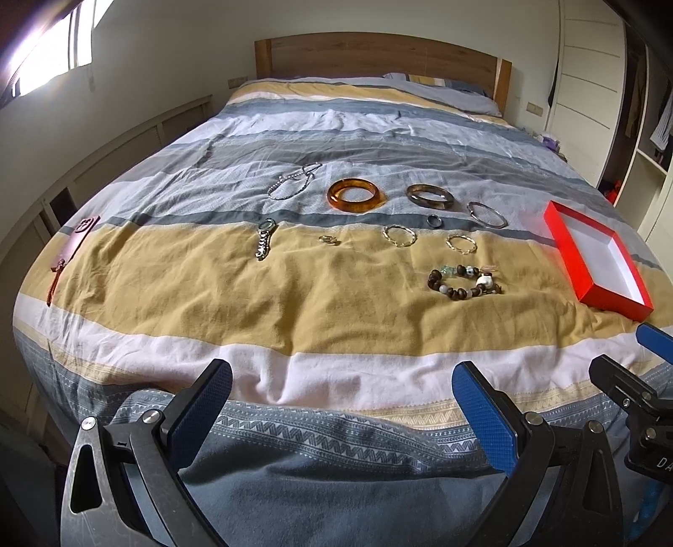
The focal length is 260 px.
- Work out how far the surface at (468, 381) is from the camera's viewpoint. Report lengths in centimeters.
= 9.2
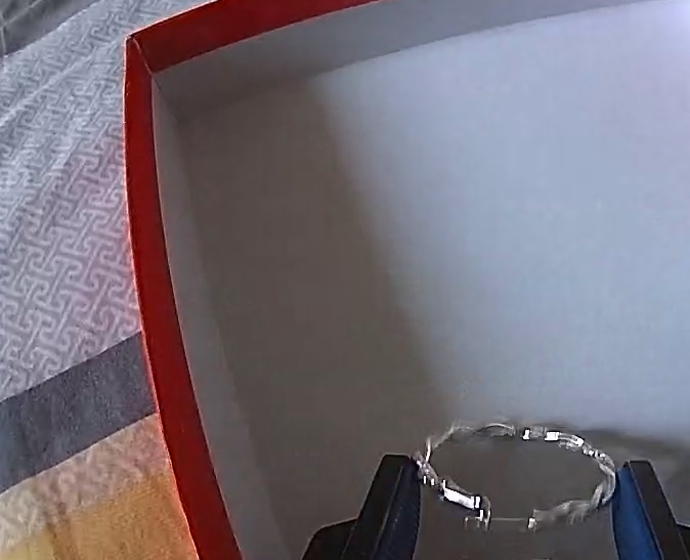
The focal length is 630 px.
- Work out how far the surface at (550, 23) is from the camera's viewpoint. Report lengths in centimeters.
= 19.9
